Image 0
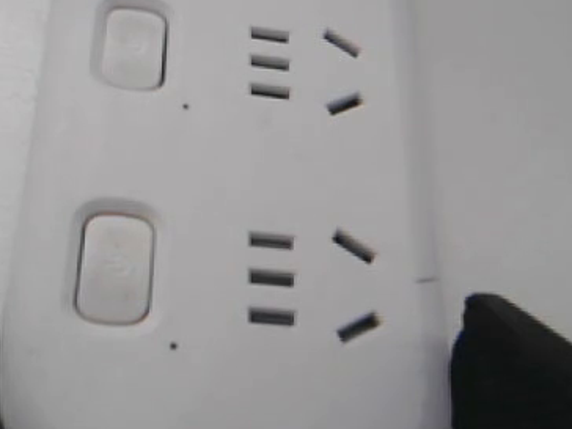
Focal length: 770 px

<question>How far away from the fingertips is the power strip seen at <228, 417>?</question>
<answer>0.4 inches.</answer>
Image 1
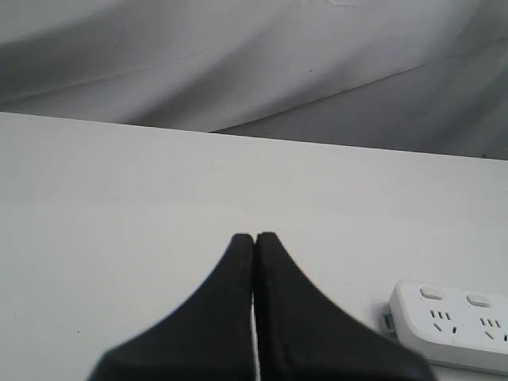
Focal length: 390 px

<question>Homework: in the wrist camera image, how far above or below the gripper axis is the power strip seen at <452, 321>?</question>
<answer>Down: 6.2 inches.</answer>
